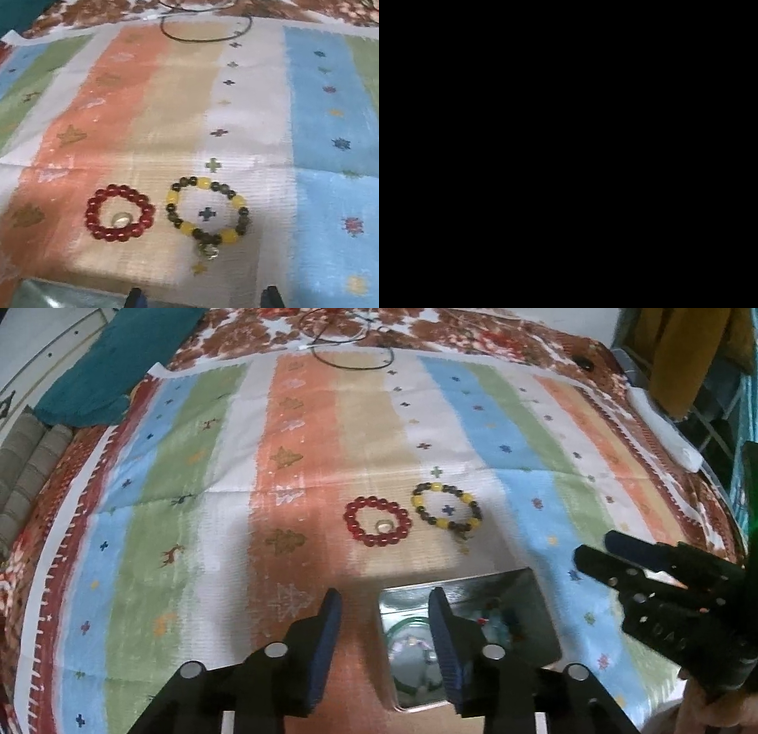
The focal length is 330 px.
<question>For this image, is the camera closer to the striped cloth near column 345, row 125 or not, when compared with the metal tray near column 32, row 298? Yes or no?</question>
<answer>No</answer>
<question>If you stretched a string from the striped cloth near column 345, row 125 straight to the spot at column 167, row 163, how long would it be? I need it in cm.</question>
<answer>21.9</answer>
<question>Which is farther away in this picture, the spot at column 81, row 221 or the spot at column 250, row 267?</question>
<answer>spot at column 81, row 221</answer>
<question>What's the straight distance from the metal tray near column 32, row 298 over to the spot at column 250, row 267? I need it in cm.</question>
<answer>17.7</answer>
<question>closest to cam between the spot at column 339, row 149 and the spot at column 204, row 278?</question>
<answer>spot at column 204, row 278</answer>
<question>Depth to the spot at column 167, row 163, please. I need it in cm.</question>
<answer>35.8</answer>
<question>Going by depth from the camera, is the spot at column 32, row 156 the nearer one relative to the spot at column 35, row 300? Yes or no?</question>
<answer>No</answer>
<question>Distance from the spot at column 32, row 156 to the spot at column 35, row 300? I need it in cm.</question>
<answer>22.8</answer>
